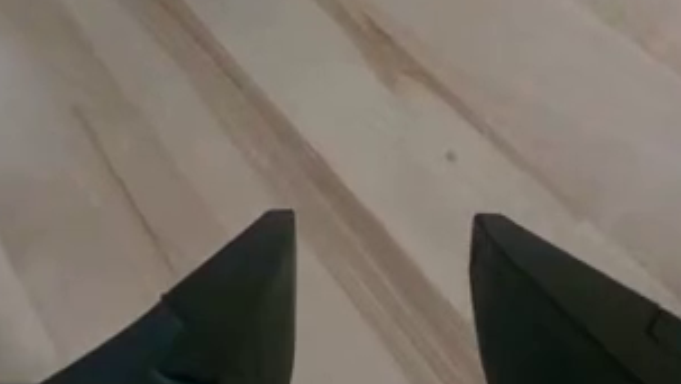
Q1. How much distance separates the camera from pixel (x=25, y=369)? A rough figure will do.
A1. 0.31 m

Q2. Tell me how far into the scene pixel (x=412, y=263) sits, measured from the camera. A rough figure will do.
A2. 0.23 m

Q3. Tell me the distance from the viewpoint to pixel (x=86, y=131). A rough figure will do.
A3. 0.31 m

